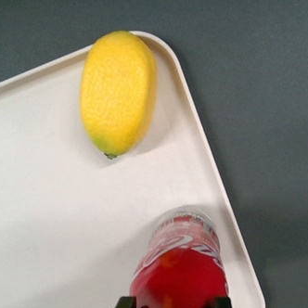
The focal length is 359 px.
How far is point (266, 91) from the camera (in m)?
0.27
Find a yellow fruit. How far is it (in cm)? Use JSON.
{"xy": [119, 92], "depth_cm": 22.3}
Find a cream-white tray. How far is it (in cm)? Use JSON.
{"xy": [13, 239], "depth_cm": 28.8}
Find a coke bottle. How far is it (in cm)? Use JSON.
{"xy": [176, 290], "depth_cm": 14.4}
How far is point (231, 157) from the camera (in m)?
0.28
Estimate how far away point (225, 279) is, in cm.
16.9
